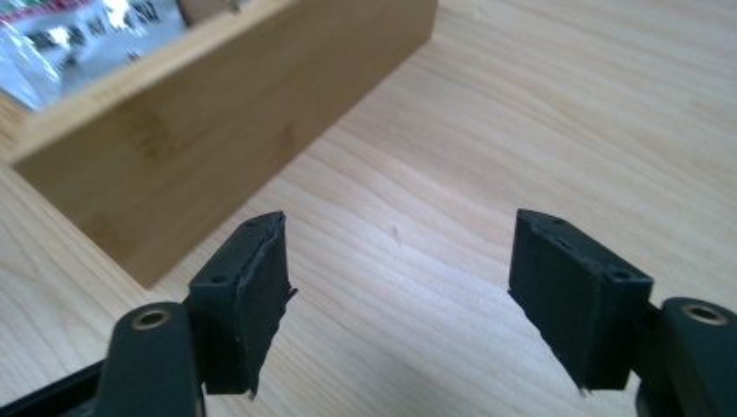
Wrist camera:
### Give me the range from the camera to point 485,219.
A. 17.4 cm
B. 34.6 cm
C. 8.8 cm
A

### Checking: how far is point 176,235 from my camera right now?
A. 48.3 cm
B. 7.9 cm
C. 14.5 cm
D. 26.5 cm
C

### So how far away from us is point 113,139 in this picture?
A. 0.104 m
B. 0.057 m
A

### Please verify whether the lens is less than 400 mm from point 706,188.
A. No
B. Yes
B

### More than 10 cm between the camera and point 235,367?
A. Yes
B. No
B

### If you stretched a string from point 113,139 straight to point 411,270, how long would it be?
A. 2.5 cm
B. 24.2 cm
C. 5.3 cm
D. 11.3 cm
D

